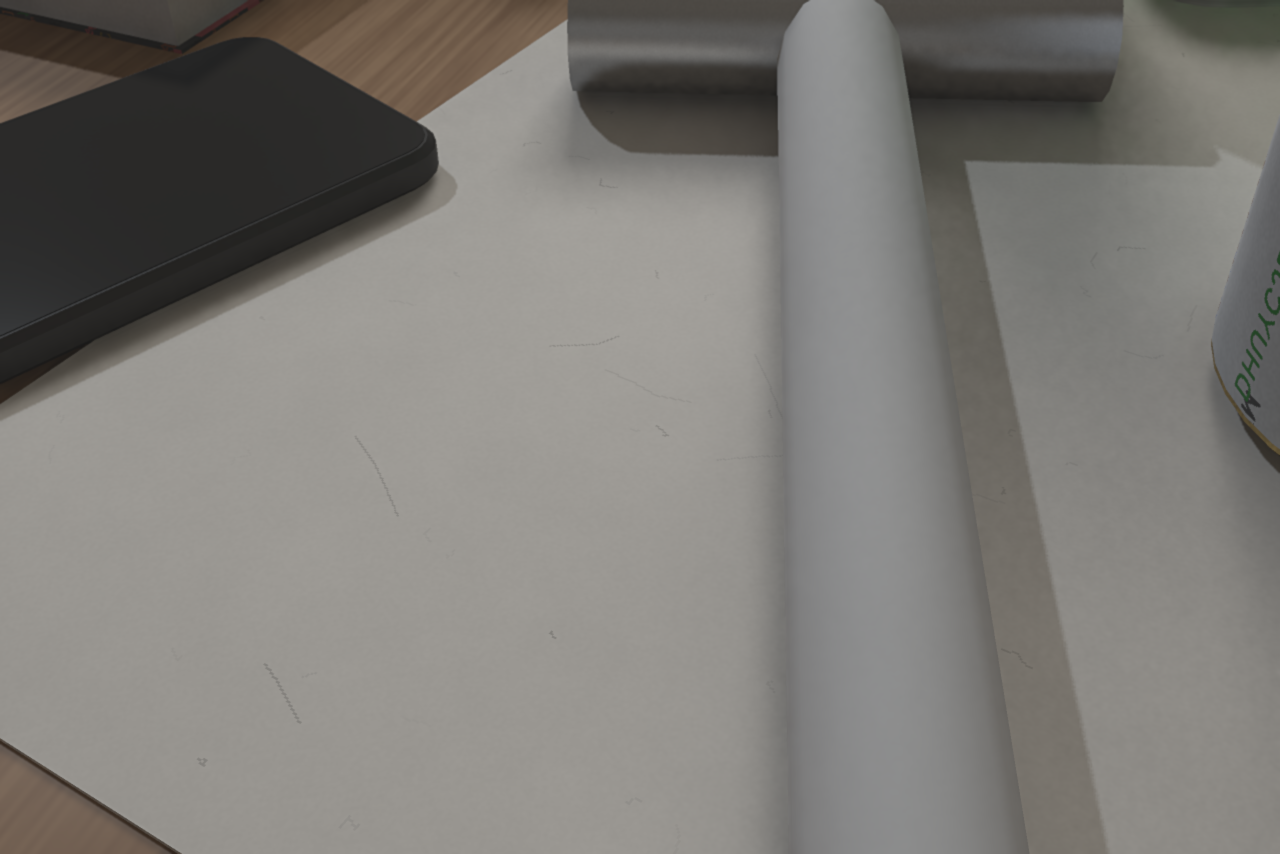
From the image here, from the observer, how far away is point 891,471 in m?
0.175

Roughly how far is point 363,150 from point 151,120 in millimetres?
46

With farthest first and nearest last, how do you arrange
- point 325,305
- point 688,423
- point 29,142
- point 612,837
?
1. point 29,142
2. point 325,305
3. point 688,423
4. point 612,837

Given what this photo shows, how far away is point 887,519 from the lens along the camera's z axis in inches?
6.64

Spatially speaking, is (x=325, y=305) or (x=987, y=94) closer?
(x=325, y=305)

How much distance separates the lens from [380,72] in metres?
0.313

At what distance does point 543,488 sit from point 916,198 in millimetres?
78

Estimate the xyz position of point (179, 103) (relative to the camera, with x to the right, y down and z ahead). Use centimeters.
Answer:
(-9.3, -6.5, 28.5)

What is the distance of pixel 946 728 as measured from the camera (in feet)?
0.478

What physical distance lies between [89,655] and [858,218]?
127mm

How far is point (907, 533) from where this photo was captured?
16.7cm

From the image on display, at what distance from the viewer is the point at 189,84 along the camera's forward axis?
29.1cm

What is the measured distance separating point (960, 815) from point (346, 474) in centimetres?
11.1

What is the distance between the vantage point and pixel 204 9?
1.073 feet

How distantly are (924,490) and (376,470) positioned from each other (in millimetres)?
85

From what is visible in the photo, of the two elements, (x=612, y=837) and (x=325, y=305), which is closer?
(x=612, y=837)

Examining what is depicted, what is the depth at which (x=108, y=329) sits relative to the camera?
0.782 feet

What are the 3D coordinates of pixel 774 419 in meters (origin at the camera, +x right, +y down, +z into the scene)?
(0.021, -0.001, 0.222)

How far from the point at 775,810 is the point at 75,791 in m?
0.085

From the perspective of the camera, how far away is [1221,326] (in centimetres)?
22.2

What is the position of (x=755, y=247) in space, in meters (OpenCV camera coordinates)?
(0.021, -0.033, 0.258)

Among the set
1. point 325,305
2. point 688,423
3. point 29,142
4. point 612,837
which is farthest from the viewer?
point 29,142
